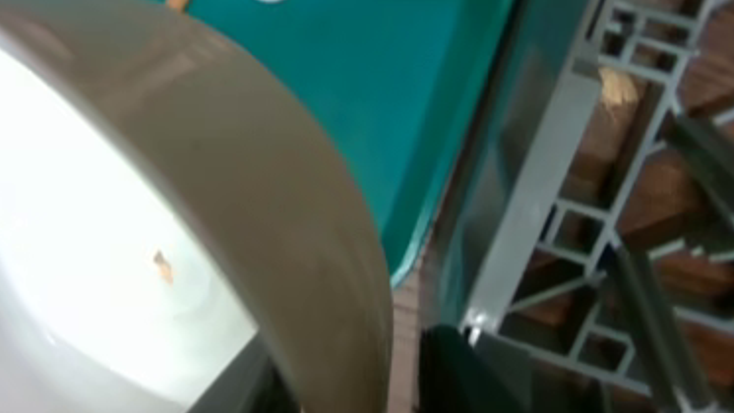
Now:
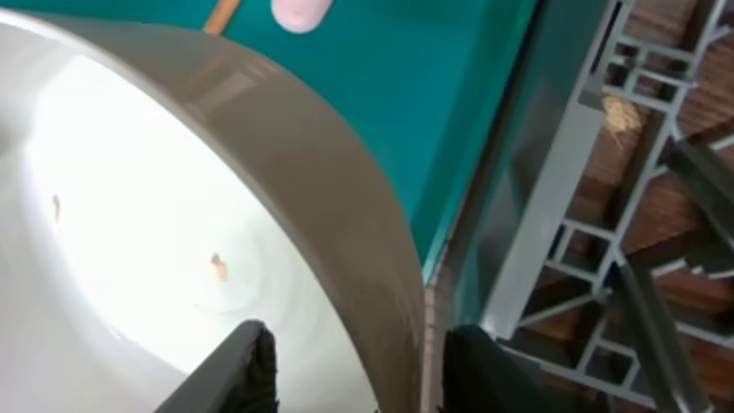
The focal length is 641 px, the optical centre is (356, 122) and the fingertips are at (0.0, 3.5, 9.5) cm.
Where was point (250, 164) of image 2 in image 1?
[163, 166]
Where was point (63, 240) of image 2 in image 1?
out of view
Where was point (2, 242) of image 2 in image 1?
out of view
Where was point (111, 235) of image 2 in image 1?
[43, 228]
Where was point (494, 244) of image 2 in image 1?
[480, 229]
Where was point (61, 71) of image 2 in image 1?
out of view
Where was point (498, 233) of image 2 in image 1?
[484, 216]
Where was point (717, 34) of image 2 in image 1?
out of view
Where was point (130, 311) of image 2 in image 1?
[70, 312]
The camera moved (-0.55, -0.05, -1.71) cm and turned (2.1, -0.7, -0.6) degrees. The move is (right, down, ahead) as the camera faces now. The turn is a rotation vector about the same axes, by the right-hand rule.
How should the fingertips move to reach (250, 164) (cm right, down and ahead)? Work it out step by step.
Match in image 1: (163, 166)
Lens distortion: small
With the camera's turn undone = (163, 166) rotated by (-2.1, 0.7, 0.6) degrees = (170, 187)
Disparity in x = 170 - 250 = -80 px
Pixels from centre = 170 - 356 = -186 px
Depth = (focal length · move right - pixels from centre · move ahead) / disparity = (641 · (-0.55) - (-186) · (-1.71)) / (-80) = (-352.55 - 318.06) / (-80) = -670.61 / (-80) = 8.4 cm
Right of the camera = (x - centre x) · depth / focal length = (250 - 356) · 8.4 / 641 = -1.4 cm
Down from the camera = (y - centre y) · depth / focal length = (164 - 122) · 8.4 / 641 = 0.6 cm
Offset = (right, down, depth) - fingertips = (-1.4, 0.6, 8.4) - (0.0, 3.5, 9.5) = (-1.4, -2.9, -1.1) cm
Is that point where the fingertips would close? no
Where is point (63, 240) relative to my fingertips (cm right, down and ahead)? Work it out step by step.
Match in image 1: out of view, so can't triangulate
Estimated depth ≈ 14.6 cm
Right of the camera = (x - centre x) · depth / focal length = (63 - 356) · 14.6 / 641 = -6.7 cm
Down from the camera = (y - centre y) · depth / focal length = (240 - 122) · 14.6 / 641 = 2.7 cm
Offset = (right, down, depth) - fingertips = (-6.7, 2.7, 14.6) - (0.0, 3.5, 9.5) = (-6.7, -0.8, 5.1) cm
Is that point where the fingertips would close? no
